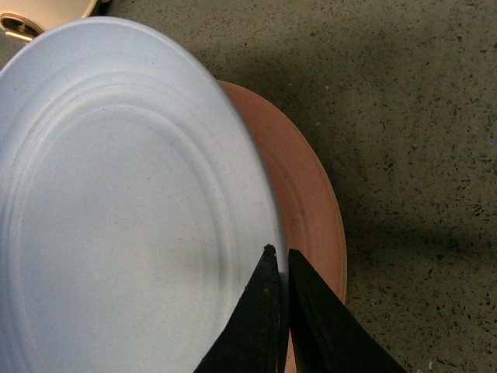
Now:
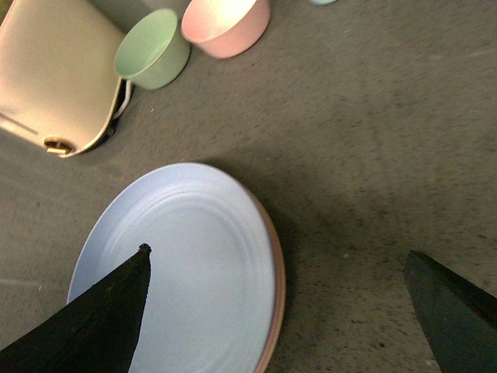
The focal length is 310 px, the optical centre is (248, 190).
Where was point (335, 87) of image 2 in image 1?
out of view
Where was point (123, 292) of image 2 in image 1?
on the gripper
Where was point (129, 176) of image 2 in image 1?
hidden
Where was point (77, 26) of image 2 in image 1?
out of view
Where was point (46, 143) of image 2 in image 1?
[4, 22]
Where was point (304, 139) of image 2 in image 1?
[395, 61]
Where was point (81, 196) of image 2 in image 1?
hidden
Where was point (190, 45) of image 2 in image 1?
out of view
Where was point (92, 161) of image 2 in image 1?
hidden
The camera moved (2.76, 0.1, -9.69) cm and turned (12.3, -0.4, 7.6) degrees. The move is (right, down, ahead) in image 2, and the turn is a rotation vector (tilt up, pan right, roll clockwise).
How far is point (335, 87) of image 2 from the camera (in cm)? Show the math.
In image 1: out of view, so can't triangulate
Estimated depth ≈ 29.5 cm
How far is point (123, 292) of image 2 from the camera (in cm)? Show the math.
In image 1: it moves with the camera, so can't triangulate
Estimated depth ≈ 8.2 cm
